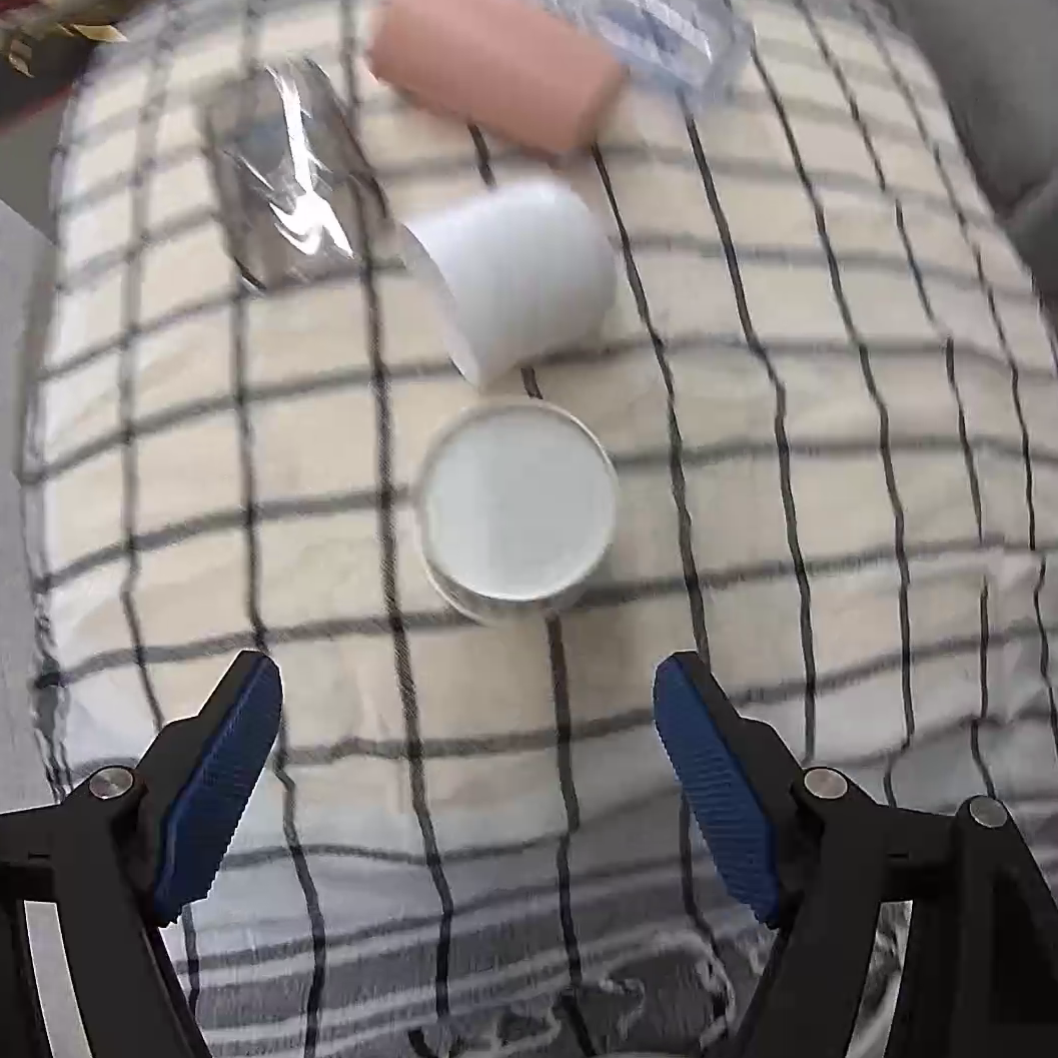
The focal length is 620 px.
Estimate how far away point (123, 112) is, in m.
0.28
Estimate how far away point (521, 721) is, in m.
0.23
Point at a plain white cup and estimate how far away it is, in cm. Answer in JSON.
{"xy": [514, 279], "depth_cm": 19.5}
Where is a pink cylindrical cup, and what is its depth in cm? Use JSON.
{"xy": [494, 69], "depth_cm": 21.6}
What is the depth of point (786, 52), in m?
0.27
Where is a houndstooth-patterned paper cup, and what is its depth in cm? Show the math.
Location: (518, 514)
Edges: (419, 526), (619, 489)
Apparent span = sqrt((619 - 419)^2 + (526 - 489)^2) = 203 px
Real span ≈ 5.1 cm
Depth = focal length * real span / apparent span = 620 * 5.1 / 203 = 15.6 cm
